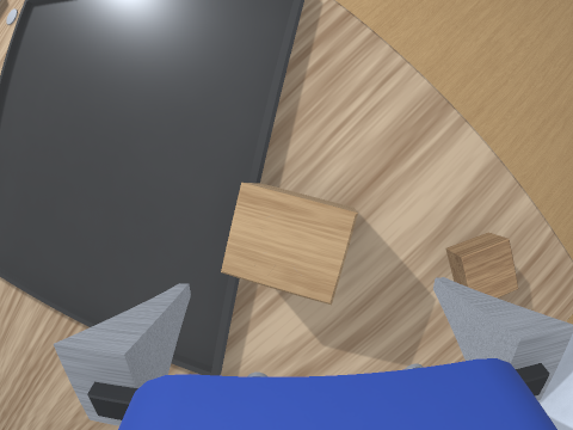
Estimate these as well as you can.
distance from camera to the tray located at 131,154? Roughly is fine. 0.24 m
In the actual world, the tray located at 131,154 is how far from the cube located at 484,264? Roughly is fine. 0.25 m
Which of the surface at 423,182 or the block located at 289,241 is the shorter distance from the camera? the block located at 289,241
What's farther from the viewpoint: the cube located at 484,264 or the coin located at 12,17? the coin
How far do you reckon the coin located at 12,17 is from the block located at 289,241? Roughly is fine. 0.40 m
